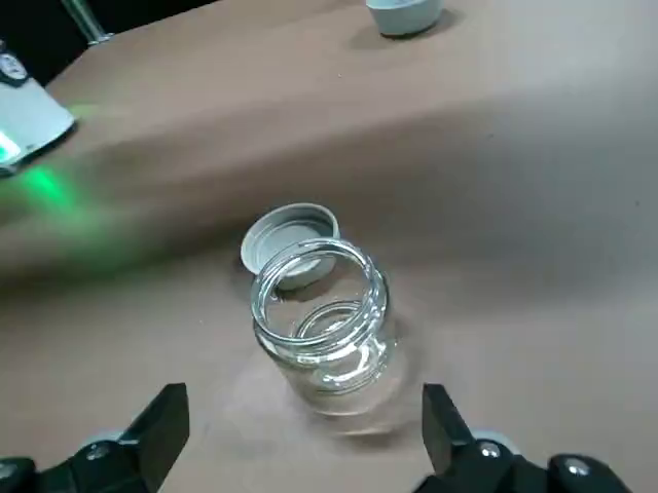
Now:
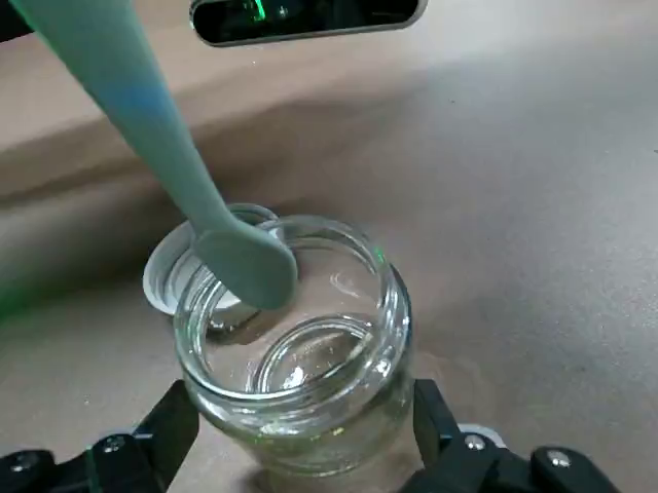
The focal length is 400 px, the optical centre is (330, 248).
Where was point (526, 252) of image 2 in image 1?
[503, 271]
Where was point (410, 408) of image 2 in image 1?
[394, 359]
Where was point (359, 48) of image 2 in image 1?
[429, 74]
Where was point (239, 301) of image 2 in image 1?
[299, 274]
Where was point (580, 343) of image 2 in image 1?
[515, 338]
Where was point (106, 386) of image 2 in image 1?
[211, 315]
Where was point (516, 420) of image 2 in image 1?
[457, 377]
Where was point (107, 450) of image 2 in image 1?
on the gripper
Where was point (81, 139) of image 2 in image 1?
[200, 130]
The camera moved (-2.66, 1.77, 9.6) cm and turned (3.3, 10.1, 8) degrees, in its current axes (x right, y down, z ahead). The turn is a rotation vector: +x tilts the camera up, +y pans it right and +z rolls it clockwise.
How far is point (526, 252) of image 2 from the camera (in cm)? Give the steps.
Match in image 1: (503, 271)
Lens distortion: small
Corrected for the turn = (503, 271) rotated by (-3.3, -10.1, -8) degrees = (428, 274)
Shift in x = 428 - 526 = -98 px
Pixels from centre = 428 - 330 = 98 px
Depth = (focal length * move right - pixels from centre * move ahead) / shift = (400 * (-2.66) - 98 * 9.6) / (-98) = (-1064 - 940.8) / (-98) = -2004.8 / (-98) = 20.5 cm
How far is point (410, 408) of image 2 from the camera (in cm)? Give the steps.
Match in image 1: (394, 359)
Lens distortion: small
Corrected for the turn = (394, 359) rotated by (-3.3, -10.1, -8) degrees = (340, 377)
Shift in x = 340 - 410 = -70 px
Pixels from centre = 340 - 330 = 10 px
Depth = (focal length * move right - pixels from centre * move ahead) / shift = (400 * (-2.66) - 10 * 9.6) / (-70) = (-1064 - 96) / (-70) = -1160 / (-70) = 16.6 cm
